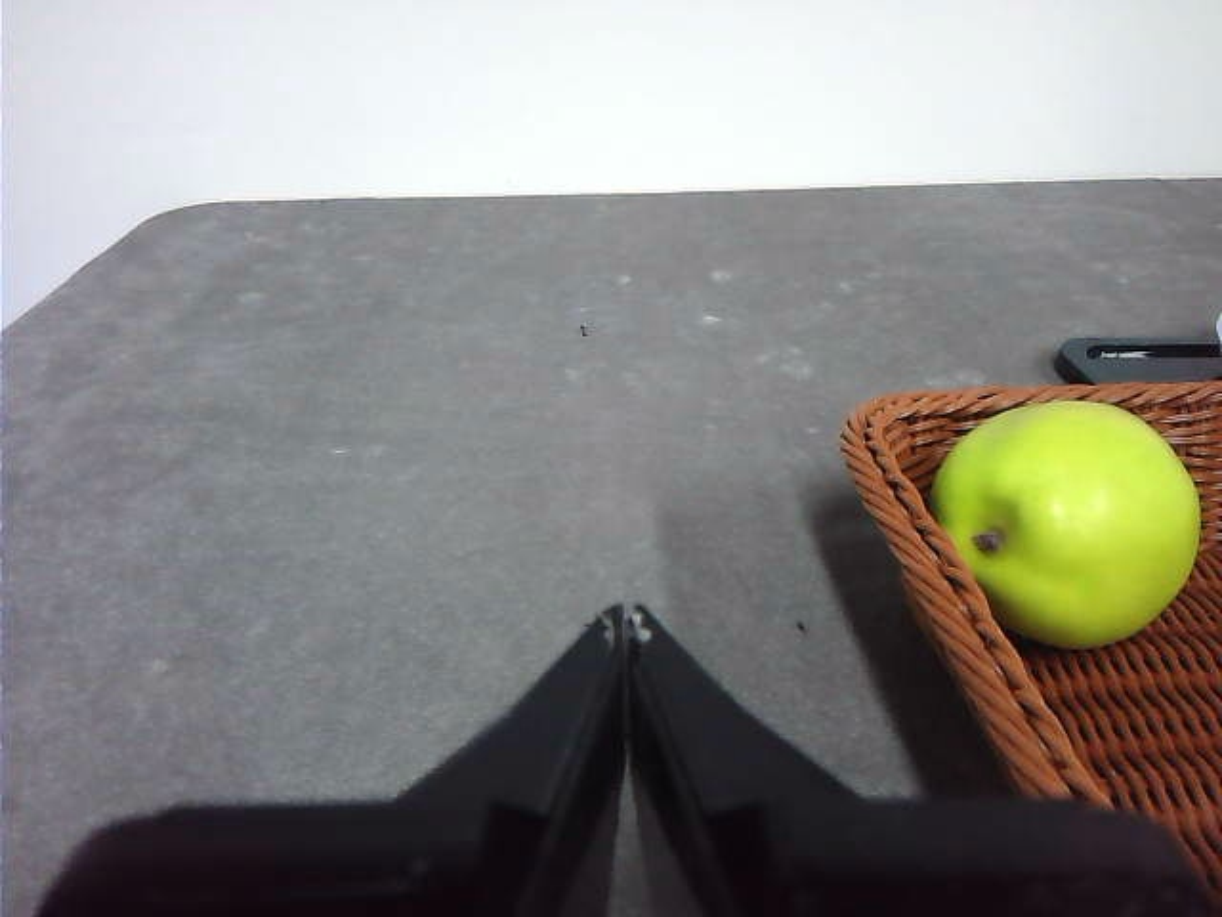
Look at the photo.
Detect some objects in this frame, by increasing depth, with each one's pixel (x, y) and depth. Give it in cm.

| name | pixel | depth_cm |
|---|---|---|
| green apple | [1077, 522] | 23.6 |
| brown wicker basket | [1135, 725] | 25.1 |
| black plastic object | [1079, 360] | 45.9 |

